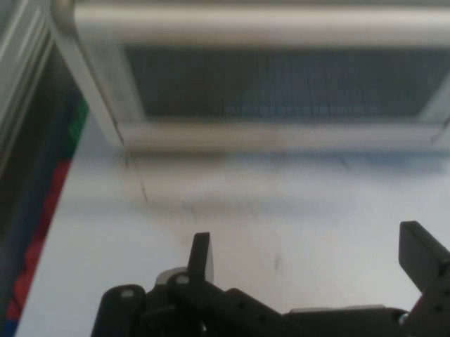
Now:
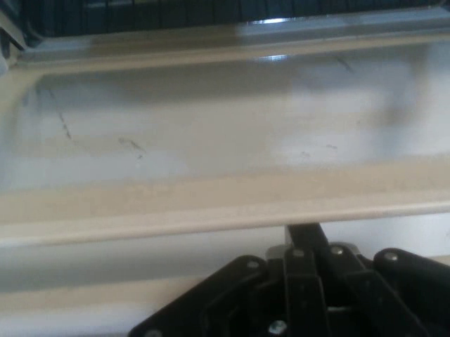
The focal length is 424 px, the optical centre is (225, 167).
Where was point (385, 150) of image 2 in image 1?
[370, 224]
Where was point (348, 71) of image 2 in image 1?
[344, 167]
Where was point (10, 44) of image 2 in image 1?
[117, 130]
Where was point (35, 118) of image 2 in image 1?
[122, 181]
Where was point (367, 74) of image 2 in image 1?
[358, 171]
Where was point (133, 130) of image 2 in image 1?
[190, 195]
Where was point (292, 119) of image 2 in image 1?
[304, 197]
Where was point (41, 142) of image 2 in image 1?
[125, 198]
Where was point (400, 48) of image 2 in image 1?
[381, 155]
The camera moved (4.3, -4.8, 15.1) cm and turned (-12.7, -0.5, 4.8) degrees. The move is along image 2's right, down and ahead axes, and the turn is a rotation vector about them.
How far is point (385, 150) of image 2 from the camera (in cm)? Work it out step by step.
Same point in image 1: (370, 224)
Lens distortion: small
Corrected for the turn = (370, 224) rotated by (12.7, 0.5, -4.8) degrees = (374, 117)
Shift in y = 117 − 150 = -33 px
Pixels from centre = 117 − 167 = -50 px
Depth = (focal length × move down − pixels from centre × move ahead) / shift = (424 × (-4.8) − (-50) × 15.1) / (-33) = (-2035.2 − (-755)) / (-33) = -1280.2 / (-33) = 38.8 cm
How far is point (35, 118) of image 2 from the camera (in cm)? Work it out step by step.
Same point in image 1: (122, 181)
Lens distortion: small
Corrected for the turn = (122, 181) rotated by (12.7, 0.5, -4.8) degrees = (122, 95)
Shift in x = 122 − 35 = 87 px
Pixels from centre = 122 − 225 = -103 px
Depth = (focal length × move right − pixels from centre × move ahead) / shift = (424 × 4.3 − (-103) × 15.1) / 87 = (1823.2 − (-1555.3)) / 87 = 3378.5 / 87 = 38.8 cm
